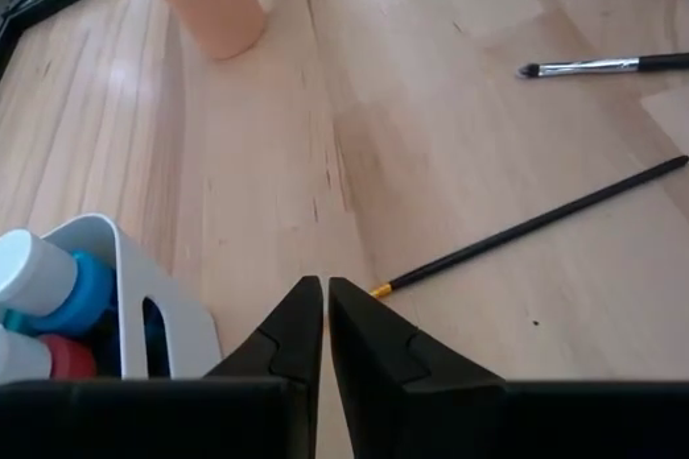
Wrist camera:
Should a planner that only sees the left half of the picture be able to grasp the silver ferrule? -> no
Drag the silver ferrule horizontally toward the nearest side edge of the frame. Which of its sides is at the back, right or left? -> left
